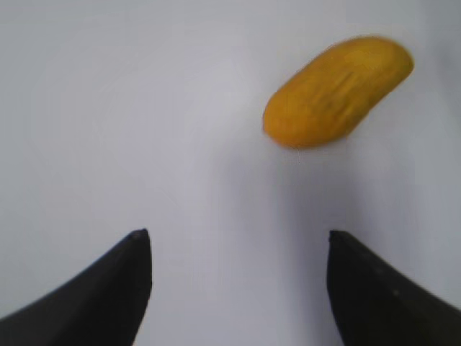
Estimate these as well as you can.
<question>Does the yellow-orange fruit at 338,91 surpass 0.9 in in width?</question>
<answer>Yes.</answer>
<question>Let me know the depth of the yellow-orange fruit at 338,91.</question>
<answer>Depth: 23.0 cm.</answer>
